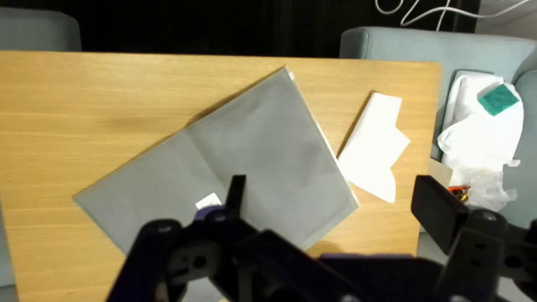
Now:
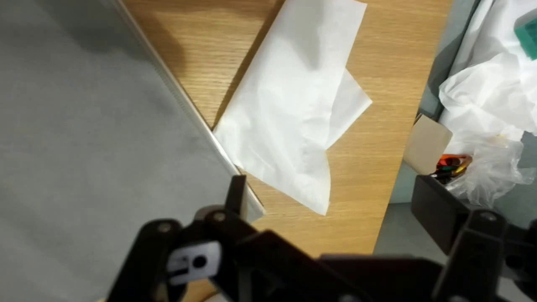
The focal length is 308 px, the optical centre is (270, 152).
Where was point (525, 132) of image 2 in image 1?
[503, 165]
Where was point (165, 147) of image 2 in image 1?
[316, 169]
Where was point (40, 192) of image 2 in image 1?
[261, 194]
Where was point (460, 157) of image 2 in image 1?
[462, 188]
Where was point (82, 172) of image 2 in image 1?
[280, 183]
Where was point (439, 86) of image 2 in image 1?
[437, 138]
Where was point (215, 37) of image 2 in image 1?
[339, 117]
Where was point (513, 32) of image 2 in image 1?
[477, 101]
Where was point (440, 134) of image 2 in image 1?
[445, 169]
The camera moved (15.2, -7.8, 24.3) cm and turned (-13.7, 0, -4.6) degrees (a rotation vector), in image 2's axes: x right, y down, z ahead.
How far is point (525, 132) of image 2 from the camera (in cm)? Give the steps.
Same point in image 1: (503, 165)
Lens distortion: small
Without the rotation = (503, 165) rotated by (13.7, 0, 4.6) degrees = (507, 110)
Disparity in y = 110 − 132 = -22 px
Pixels from centre = 110 − 152 = -42 px
Depth = (focal length × move down − pixels from centre × move ahead) ÷ disparity = (308 × (-7.8) − (-42) × 24.3) ÷ (-22) = (-2402.4 − (-1020.6)) ÷ (-22) = -1381.8 ÷ (-22) = 62.8 cm
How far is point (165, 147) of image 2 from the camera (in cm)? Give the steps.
Same point in image 1: (316, 169)
Lens distortion: small
Without the rotation = (316, 169) rotated by (13.7, 0, 4.6) degrees = (318, 99)
Disparity in x = 318 − 165 = 153 px
Pixels from centre = 318 − 270 = 48 px
Depth = (focal length × move right − pixels from centre × move ahead) ÷ disparity = (308 × 15.2 − 48 × 24.3) ÷ 153 = (4681.6 − 1166.4) ÷ 153 = 3515.2 ÷ 153 = 23.0 cm
